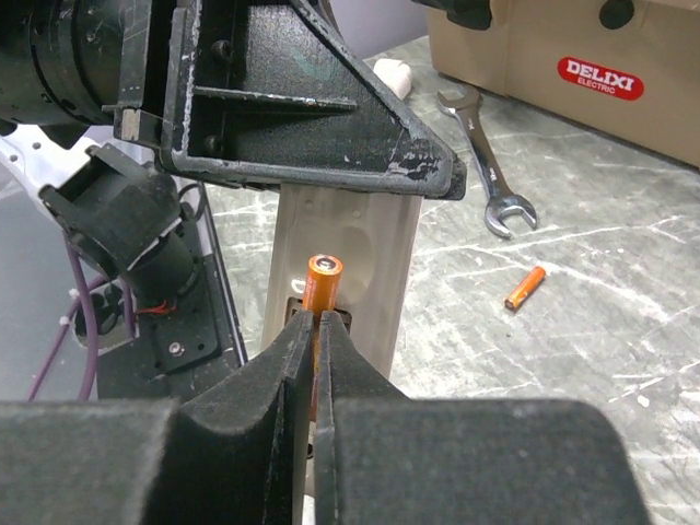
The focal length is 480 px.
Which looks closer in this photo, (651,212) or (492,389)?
(492,389)

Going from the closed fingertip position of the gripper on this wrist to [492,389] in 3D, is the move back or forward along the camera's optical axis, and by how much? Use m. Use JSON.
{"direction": "forward", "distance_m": 0.201}

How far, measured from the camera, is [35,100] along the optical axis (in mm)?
190

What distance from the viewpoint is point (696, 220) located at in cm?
40.2

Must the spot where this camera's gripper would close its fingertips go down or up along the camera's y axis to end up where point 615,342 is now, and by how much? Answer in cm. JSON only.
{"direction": "down", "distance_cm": 4.1}

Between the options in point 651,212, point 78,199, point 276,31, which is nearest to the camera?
point 276,31

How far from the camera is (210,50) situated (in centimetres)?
14.4

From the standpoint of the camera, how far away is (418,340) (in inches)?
15.12

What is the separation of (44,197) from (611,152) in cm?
49.2

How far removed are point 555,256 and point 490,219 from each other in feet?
0.210

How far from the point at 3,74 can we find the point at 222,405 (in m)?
0.189

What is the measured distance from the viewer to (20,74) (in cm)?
18.1

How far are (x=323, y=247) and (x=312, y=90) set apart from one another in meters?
0.050

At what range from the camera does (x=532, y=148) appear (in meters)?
0.485

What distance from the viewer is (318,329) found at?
0.444ft

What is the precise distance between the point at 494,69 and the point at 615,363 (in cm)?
32.4

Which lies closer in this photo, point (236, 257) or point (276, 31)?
point (276, 31)

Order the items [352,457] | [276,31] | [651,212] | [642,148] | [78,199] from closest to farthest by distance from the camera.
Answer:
[352,457]
[276,31]
[78,199]
[651,212]
[642,148]

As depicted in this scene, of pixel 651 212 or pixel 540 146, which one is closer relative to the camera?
pixel 651 212

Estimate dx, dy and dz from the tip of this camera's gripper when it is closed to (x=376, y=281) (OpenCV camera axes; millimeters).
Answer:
(19, -12, 7)

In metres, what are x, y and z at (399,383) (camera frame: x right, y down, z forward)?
(0.038, 0.093, 0.366)

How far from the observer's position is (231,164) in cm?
14.0

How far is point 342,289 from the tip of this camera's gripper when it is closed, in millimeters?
15

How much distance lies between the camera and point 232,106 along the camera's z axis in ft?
0.489

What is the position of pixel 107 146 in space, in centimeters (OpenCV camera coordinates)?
(-18.5, -8.9, 35.3)

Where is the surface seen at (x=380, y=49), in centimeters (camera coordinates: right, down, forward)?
(4.2, -30.0, 66.8)

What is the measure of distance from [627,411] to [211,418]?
0.343 m
